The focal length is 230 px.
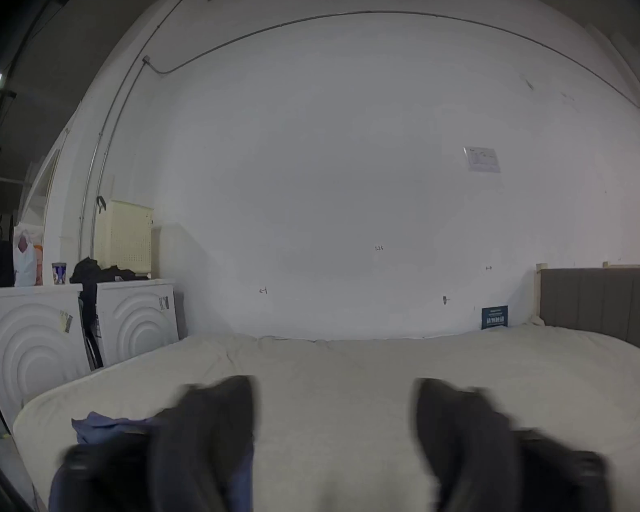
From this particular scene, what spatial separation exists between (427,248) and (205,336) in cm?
127.2

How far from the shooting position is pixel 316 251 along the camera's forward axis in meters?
1.222

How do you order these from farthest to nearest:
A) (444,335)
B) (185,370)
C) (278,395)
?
(444,335)
(185,370)
(278,395)

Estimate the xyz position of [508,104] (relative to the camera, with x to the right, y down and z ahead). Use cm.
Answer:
(126.6, -110.9, 102.3)

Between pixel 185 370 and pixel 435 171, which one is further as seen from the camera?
pixel 435 171

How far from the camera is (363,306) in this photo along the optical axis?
114.5cm

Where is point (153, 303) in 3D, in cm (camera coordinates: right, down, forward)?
(-95.1, 24.9, 108.8)

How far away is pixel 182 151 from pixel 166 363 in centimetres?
153.3

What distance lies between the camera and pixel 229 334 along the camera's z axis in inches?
46.63

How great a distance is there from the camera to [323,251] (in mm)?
1213

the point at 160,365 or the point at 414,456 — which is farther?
the point at 160,365

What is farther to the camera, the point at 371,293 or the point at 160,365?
the point at 371,293

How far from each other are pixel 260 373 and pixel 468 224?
1.204 meters

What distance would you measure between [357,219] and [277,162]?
1.955 feet

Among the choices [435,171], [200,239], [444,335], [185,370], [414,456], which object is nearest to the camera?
[414,456]

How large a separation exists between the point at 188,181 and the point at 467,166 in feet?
5.928

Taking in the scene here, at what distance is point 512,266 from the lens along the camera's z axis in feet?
3.243

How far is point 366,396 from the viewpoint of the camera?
52.1 centimetres

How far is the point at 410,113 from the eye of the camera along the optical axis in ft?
3.814

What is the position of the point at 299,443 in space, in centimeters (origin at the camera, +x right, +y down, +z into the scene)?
(-4.8, 36.2, 35.0)

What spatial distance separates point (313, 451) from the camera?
32.5 cm

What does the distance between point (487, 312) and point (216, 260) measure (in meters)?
1.600

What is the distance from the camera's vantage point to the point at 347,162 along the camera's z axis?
4.001 ft
